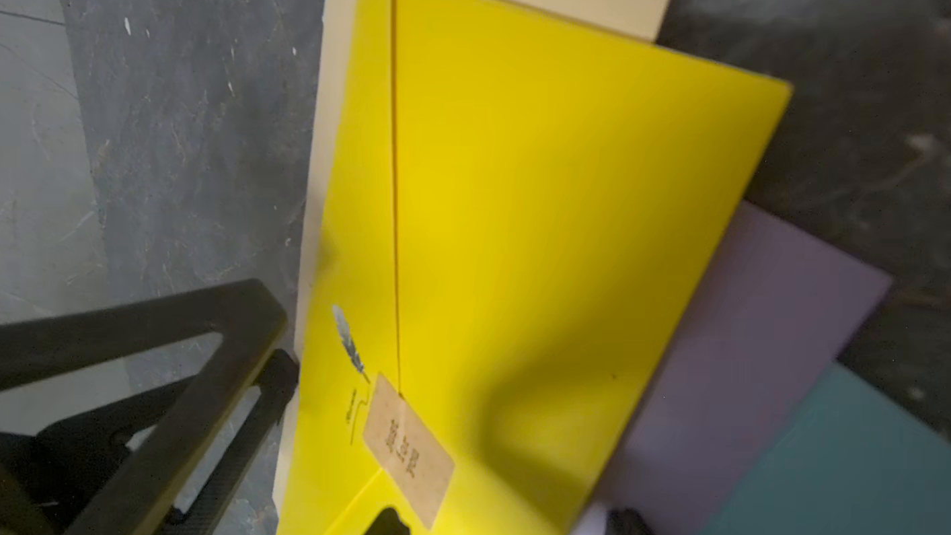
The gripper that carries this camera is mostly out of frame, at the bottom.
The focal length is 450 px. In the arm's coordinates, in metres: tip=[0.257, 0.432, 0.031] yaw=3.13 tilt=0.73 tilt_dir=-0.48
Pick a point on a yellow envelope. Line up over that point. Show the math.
Yellow envelope: pixel (548, 153)
Where the gripper would land: (552, 496)
Gap right in the image ~ -0.002 m
Gap up in the image ~ 0.073 m
Image right, in the arm's axes = (cos(yaw), sin(yaw)) = (cos(3.13), sin(3.13)) = (-1.000, 0.012)
Image up, in the arm's axes = (-sin(yaw), cos(yaw)) = (-0.012, -1.000)
Move = gap right * image right + gap up * image up = -0.002 * (-1.000, 0.012) + 0.073 * (-0.012, -1.000) = (0.001, -0.073) m
New position = tip + move = (0.257, 0.432) + (0.001, -0.073) = (0.258, 0.359) m
Distance to move = sqrt(0.001**2 + (-0.073)**2) = 0.073 m
Lined up already (within 0.02 m)? 0.073 >= 0.02, so no
